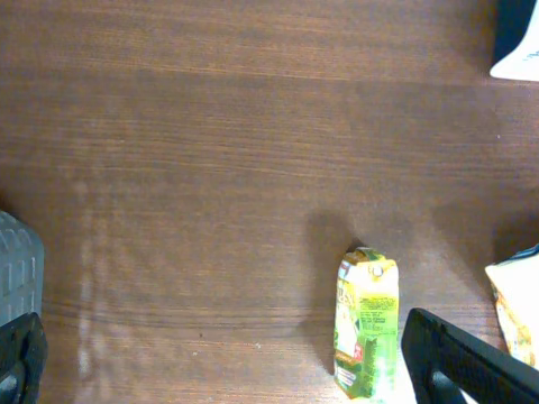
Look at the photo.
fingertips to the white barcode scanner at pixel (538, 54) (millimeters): 424
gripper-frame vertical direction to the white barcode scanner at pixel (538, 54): up
